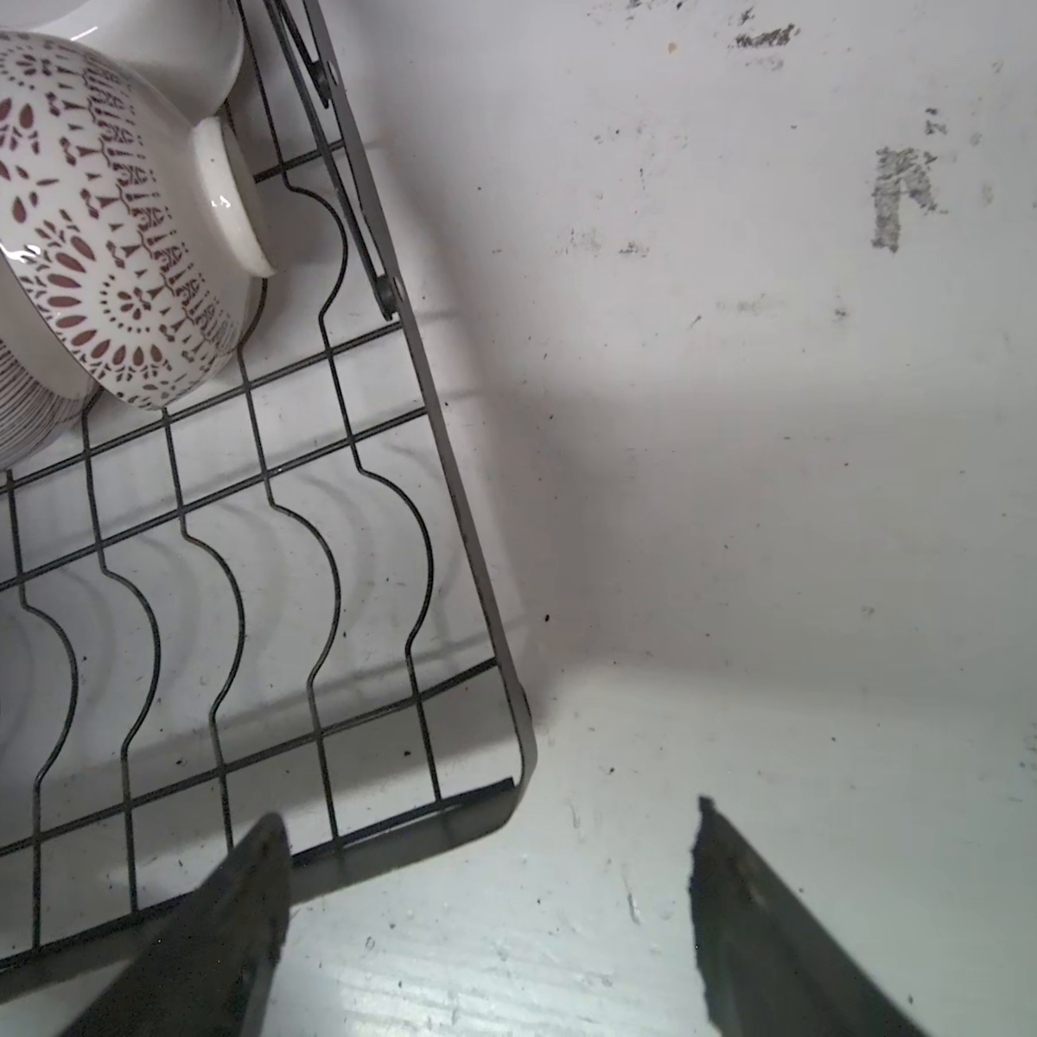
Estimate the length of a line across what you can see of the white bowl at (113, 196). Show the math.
Physical span ≈ 7.6 cm
Edge pixels: (5, 256), (218, 121)
Span in pixels = √((218 - 5)² + (256 - 121)²) = 252 px
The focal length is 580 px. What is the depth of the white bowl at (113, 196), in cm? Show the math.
Distance = focal length · physical span / span in pixels = 580 · 7.6 / 252 = 17.5 cm
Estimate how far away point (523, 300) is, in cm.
24.8
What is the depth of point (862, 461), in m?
0.21
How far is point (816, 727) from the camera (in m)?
0.20
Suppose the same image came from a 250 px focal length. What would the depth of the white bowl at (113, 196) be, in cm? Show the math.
Distance = focal length · physical span / span in pixels = 250 · 7.6 / 252 = 7.5 cm
